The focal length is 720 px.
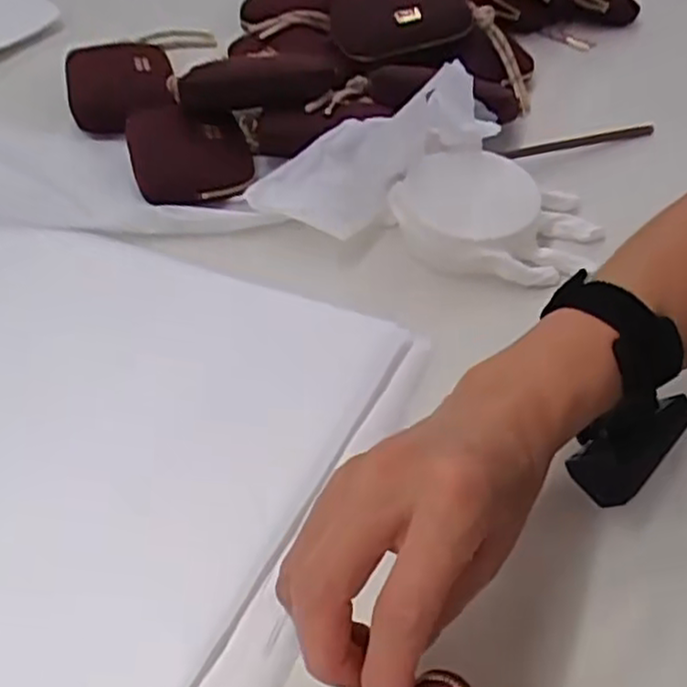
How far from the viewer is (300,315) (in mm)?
475

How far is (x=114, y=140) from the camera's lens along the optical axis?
602mm

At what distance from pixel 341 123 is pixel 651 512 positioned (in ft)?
1.083

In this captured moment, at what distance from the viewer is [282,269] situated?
50.3 cm

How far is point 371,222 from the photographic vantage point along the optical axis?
0.512 metres

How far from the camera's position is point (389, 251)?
1.606ft

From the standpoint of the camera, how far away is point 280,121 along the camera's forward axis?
0.542 metres

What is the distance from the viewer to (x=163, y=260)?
487 millimetres

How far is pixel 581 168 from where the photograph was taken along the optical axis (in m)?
0.578

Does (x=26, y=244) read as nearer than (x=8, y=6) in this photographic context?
Yes

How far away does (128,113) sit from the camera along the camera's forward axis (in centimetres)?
63.8

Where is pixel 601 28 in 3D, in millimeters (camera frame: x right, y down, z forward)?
(254, -303, 717)

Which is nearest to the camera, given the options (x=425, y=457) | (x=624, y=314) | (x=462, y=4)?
(x=425, y=457)

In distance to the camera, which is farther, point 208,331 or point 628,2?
point 628,2

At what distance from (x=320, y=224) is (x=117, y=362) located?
0.175m

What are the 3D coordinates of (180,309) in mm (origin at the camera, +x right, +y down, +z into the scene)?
(-107, -21, 501)

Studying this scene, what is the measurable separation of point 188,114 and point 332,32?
19.4 centimetres

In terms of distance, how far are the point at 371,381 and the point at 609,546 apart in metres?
0.192

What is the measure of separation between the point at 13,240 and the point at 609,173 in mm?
453

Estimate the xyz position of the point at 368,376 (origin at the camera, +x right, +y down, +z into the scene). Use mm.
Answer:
(18, 23, 475)

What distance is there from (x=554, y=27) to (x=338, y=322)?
431 millimetres

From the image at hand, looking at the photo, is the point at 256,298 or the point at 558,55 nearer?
the point at 256,298

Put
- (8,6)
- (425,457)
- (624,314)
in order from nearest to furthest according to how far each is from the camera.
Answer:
(425,457) → (624,314) → (8,6)
